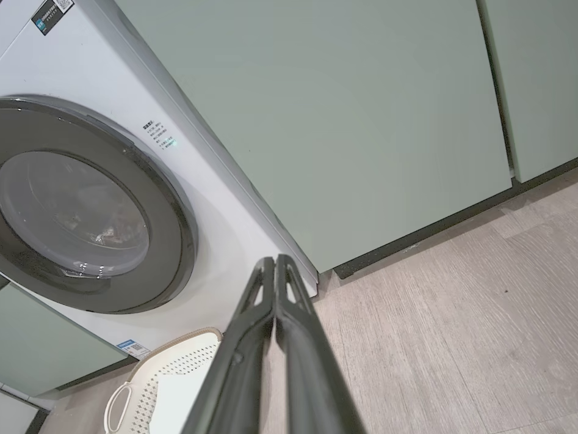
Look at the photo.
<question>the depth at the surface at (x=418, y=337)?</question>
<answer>54.9 centimetres.</answer>
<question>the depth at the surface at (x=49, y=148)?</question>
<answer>46.3 centimetres.</answer>
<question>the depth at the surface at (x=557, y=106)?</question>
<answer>49.8 centimetres.</answer>
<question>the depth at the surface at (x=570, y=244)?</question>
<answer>53.0 centimetres.</answer>
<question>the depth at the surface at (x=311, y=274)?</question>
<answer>68.4 centimetres.</answer>
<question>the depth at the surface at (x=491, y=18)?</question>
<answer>42.2 centimetres.</answer>
